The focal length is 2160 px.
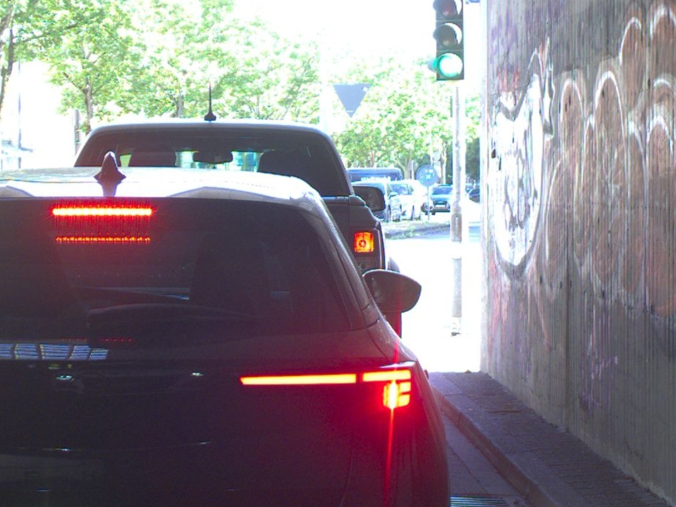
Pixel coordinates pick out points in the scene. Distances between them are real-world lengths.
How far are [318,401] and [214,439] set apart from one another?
268 mm

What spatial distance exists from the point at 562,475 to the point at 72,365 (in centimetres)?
597

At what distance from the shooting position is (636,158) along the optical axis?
10.3 meters

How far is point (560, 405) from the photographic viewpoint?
42.0 ft

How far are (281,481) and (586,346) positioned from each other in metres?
7.06

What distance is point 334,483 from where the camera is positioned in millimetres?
5050

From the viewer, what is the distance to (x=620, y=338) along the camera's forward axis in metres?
10.9

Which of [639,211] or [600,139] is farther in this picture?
[600,139]

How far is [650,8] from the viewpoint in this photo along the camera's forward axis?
1001cm

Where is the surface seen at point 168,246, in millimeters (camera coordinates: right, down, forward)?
(-422, -17, 5375)

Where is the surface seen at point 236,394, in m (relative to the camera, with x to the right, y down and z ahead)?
(-0.24, 0.33, 5.05)

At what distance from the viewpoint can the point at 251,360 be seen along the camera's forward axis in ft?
16.6

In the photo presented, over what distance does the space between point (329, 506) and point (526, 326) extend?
940cm

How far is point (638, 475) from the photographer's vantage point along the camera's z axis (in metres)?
10.4

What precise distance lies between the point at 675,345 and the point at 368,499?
4.54 metres

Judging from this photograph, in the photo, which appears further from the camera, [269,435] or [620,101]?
[620,101]

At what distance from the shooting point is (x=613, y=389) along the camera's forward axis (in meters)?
11.1

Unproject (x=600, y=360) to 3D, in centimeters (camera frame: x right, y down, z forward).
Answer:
(138, 56, 1146)

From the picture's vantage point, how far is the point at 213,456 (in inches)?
195

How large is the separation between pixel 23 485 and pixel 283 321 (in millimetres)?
714

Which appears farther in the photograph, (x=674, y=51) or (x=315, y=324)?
(x=674, y=51)

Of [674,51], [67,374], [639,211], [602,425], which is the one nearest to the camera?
[67,374]

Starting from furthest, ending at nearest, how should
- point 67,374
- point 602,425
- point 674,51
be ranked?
point 602,425, point 674,51, point 67,374
